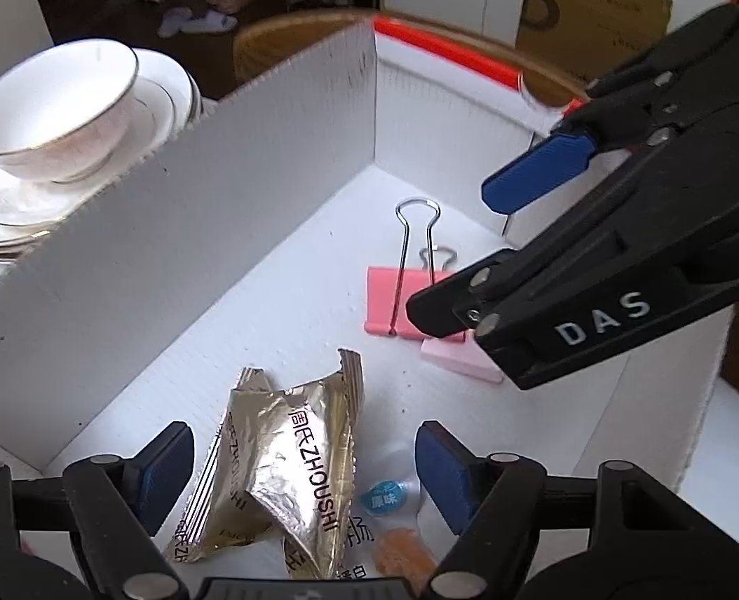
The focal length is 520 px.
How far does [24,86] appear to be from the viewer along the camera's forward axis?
0.265 m

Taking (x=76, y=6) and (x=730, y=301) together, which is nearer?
(x=730, y=301)

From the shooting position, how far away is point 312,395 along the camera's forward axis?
19.1 centimetres

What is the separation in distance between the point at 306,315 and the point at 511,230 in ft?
0.423

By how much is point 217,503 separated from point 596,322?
0.504 feet

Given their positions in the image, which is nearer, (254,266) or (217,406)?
(217,406)

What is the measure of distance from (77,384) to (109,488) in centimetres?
15.3

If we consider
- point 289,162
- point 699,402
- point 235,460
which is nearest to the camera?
point 699,402

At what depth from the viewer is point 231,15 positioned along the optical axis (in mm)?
1914

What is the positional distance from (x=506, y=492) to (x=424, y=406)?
16.1 cm

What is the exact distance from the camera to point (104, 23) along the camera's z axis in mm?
1957

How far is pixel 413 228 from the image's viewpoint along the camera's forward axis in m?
0.310

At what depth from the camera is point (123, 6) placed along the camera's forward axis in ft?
6.699

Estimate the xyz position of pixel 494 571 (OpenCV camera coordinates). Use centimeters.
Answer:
(1.8, 3.7, 6.4)

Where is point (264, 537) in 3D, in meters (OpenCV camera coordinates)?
(-0.041, 0.097, 0.195)

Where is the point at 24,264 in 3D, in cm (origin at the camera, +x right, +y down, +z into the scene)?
(-12.2, -1.3, 15.8)

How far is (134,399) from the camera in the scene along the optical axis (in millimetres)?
240

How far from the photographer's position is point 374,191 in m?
0.325

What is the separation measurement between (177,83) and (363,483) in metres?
0.277

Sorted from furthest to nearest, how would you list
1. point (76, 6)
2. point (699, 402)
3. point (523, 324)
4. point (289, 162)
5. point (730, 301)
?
point (76, 6), point (289, 162), point (699, 402), point (523, 324), point (730, 301)

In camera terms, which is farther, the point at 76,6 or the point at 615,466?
the point at 76,6

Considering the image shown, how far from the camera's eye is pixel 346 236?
0.304 meters

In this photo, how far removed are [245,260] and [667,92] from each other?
221 mm
